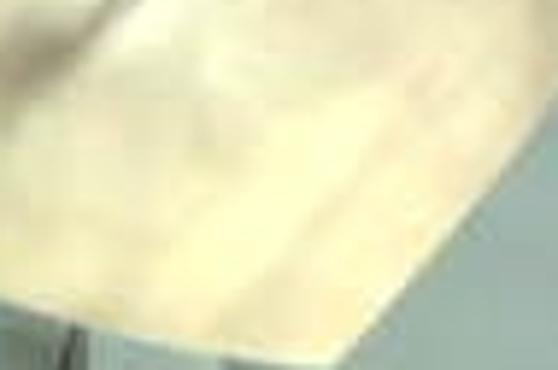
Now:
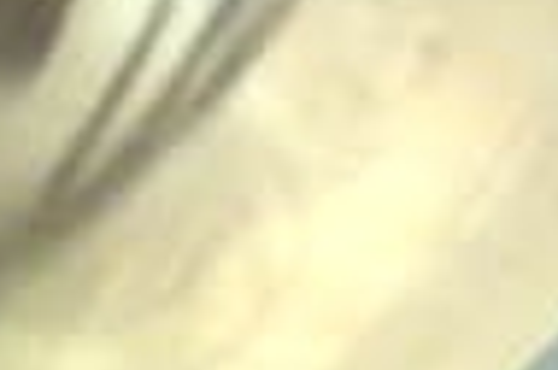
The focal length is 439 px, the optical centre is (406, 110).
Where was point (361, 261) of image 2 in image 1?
[245, 117]
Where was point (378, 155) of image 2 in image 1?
[247, 37]
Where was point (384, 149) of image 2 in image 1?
[250, 33]
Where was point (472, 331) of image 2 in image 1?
[353, 206]
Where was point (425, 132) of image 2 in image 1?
[277, 23]
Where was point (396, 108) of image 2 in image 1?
[255, 6]
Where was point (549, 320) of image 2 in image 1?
[431, 214]
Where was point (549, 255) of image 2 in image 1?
[408, 143]
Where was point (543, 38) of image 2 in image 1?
out of view
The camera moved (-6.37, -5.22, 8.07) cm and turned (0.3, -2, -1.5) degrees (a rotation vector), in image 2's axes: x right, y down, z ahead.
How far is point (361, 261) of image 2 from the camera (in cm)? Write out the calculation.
Same point in image 1: (245, 117)
Lens distortion: small
Corrected for the turn = (245, 117) rotated by (-0.3, 2, 1.5) degrees = (262, 115)
Disparity in y = 115 − 261 = -146 px
Pixels from centre = 115 − 110 = 5 px
Depth = (focal length × move down − pixels from centre × move ahead) / disparity = (439 × (-5.22) − 5 × 8.07) / (-146) = (-2291.58 − 40.35) / (-146) = -2331.93 / (-146) = 16.0 cm
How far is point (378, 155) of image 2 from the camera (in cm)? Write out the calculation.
Same point in image 1: (247, 37)
Lens distortion: too large to triangulate
Depth by eye ≈ 13.7 cm
